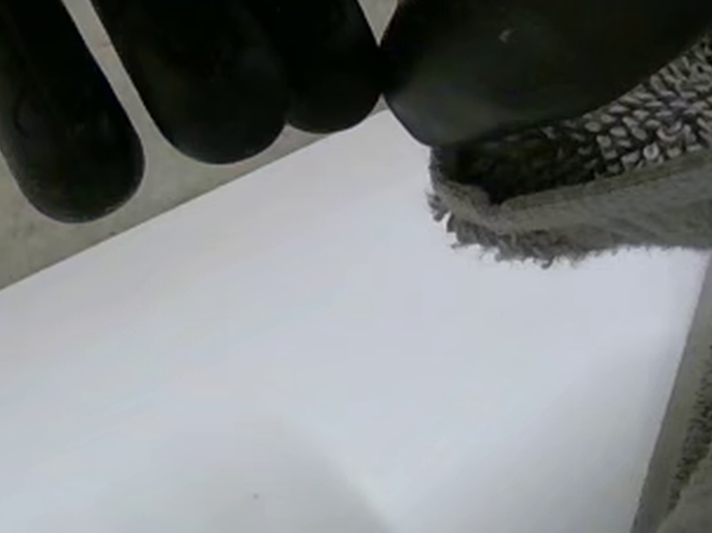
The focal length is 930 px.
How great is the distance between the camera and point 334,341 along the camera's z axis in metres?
0.366

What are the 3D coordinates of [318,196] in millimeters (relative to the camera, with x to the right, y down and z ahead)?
(-23, -43, 554)

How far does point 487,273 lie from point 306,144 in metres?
0.325

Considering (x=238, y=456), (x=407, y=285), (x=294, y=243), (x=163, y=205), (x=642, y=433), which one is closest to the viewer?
(x=642, y=433)

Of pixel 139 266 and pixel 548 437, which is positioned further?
pixel 139 266

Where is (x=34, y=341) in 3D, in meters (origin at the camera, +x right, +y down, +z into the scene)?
(-0.172, 0.040, 0.494)

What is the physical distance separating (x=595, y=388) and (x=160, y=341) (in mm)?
221

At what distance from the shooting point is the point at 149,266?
54.4 cm

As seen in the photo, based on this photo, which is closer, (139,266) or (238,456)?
(238,456)

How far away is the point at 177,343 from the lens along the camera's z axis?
420 mm

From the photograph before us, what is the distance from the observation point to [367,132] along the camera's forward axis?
64.8cm

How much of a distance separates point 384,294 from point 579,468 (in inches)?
6.19

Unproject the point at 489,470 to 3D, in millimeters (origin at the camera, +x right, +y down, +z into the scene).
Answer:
(37, 56, 261)

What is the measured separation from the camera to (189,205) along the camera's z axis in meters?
0.636

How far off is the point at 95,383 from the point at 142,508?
122mm

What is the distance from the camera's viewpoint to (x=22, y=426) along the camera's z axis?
398 millimetres

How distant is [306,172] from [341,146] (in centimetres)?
4.0

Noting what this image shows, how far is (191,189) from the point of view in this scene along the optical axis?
0.649 metres

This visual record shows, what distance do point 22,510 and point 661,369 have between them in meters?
0.221

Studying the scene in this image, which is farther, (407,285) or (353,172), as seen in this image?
(353,172)

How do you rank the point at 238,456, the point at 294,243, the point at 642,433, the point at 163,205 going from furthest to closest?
the point at 163,205 > the point at 294,243 > the point at 238,456 > the point at 642,433

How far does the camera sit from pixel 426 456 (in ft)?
0.910

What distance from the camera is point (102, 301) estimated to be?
51.7 cm
